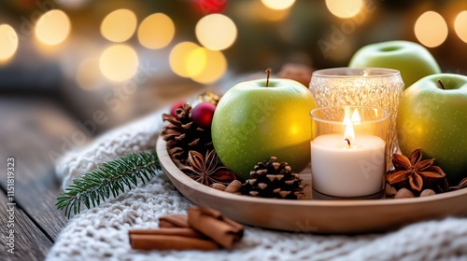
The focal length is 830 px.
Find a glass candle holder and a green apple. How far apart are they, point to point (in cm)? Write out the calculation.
Glass candle holder: pixel (360, 92), depth ≈ 69.0 cm
Green apple: pixel (263, 125), depth ≈ 64.8 cm
Gap across the image ≈ 8.6 cm
Depth gap = 69.0 - 64.8 = 4.2 cm
Distance = √(gap across the image² + depth gap²) = √(8.6² + 4.2²) = 9.6 cm
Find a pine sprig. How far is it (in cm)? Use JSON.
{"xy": [107, 181], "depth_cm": 67.0}
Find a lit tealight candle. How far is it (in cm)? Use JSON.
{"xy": [347, 162], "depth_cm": 61.7}
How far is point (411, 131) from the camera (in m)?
0.657
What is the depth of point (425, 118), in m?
0.645
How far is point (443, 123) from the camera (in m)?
0.639
